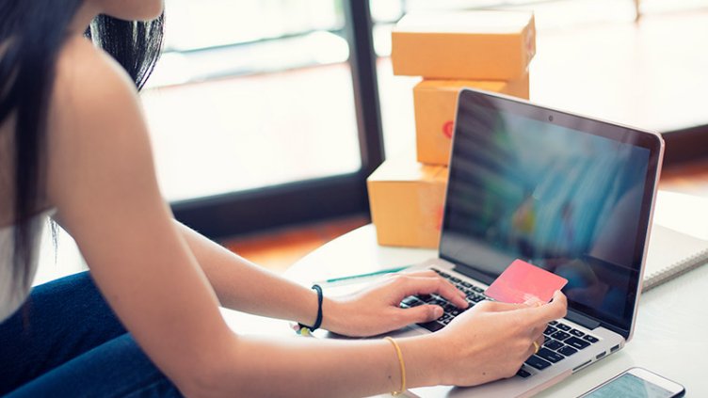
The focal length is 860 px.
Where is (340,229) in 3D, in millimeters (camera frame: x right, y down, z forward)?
(-43, 96, 2730)

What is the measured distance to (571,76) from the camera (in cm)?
313

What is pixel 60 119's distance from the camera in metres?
0.76

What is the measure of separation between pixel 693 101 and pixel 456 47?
1803mm

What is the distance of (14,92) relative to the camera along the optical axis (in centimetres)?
75

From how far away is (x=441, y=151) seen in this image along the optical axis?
146 cm

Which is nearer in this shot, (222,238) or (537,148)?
(537,148)

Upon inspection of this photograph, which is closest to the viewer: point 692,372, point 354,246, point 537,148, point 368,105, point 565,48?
point 692,372

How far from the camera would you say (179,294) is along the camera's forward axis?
0.82 meters

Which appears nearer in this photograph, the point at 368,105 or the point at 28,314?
the point at 28,314

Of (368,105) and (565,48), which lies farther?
(565,48)

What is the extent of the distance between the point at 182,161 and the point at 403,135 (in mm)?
757

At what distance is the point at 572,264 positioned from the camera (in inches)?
43.1

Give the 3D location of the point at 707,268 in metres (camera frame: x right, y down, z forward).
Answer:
(0.49, 0.10, 1.19)

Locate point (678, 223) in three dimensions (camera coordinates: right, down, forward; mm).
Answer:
(497, 37, 1314)

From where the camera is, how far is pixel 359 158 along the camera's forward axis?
274cm

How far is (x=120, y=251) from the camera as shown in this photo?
80cm

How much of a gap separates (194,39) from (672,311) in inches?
79.0

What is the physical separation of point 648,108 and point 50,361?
7.80 feet

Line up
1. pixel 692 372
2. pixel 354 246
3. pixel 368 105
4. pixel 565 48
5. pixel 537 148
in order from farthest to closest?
1. pixel 565 48
2. pixel 368 105
3. pixel 354 246
4. pixel 537 148
5. pixel 692 372

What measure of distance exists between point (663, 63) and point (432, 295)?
2.34 metres

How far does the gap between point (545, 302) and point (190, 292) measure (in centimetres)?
46

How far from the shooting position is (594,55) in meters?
3.23
